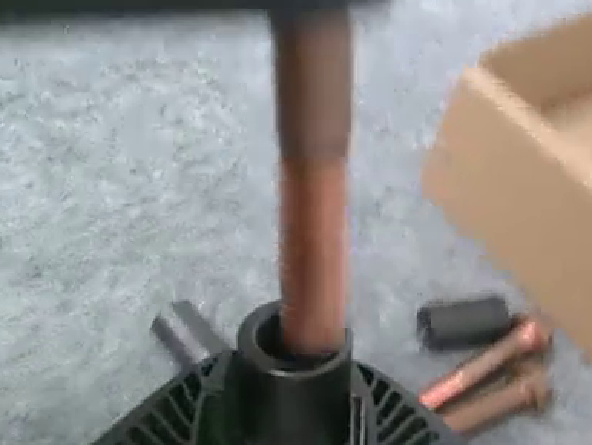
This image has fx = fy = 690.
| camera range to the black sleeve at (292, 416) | 107 millimetres |
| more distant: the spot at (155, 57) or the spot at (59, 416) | The spot at (155, 57) |
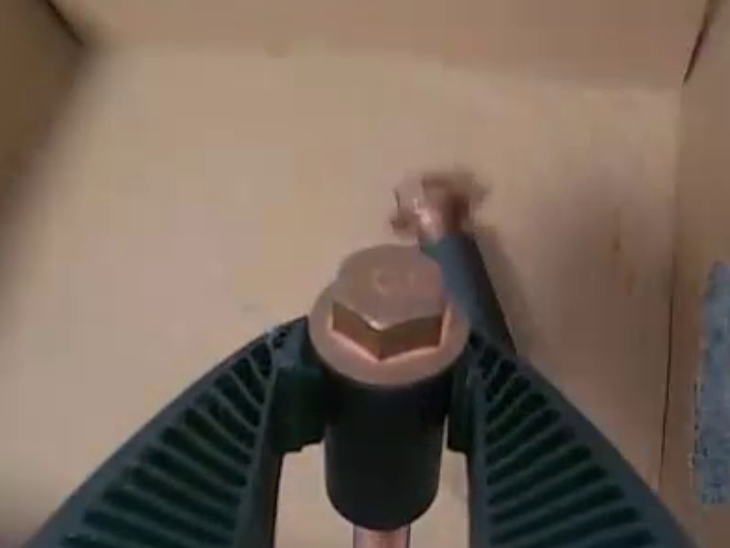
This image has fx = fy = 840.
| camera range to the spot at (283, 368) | 118 millimetres |
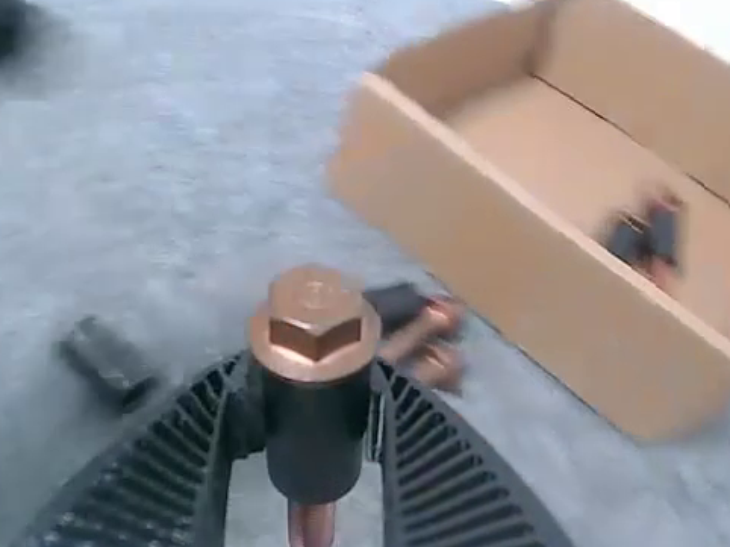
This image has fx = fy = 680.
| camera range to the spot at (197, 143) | 327 millimetres |
